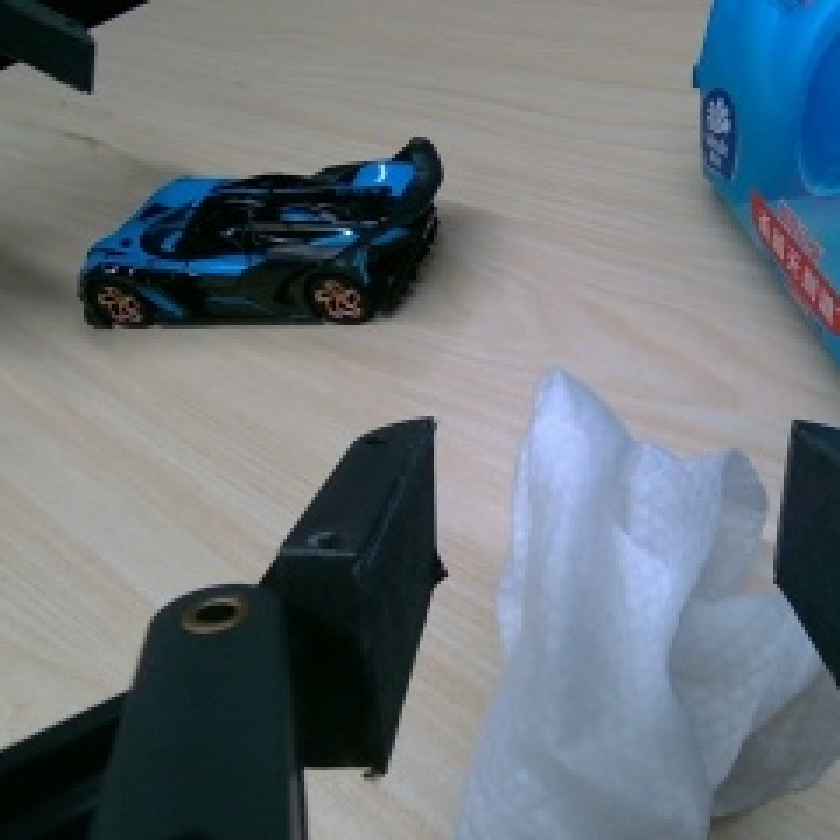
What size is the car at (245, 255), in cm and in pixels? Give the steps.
Physical size ≈ 13.2 cm
Edges: (80, 285), (438, 221)
Size in the image = √((438 - 80)² + (285 - 221)²) = 364 px
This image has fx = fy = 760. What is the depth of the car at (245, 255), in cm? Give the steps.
Distance = focal length · physical size / size in the image = 760 · 13.2 / 364 = 27.6 cm
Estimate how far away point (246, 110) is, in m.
0.41
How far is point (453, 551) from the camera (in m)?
0.19
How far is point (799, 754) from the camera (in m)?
0.14
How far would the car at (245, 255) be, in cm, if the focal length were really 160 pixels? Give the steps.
Distance = focal length · physical size / size in the image = 160 · 13.2 / 364 = 5.8 cm
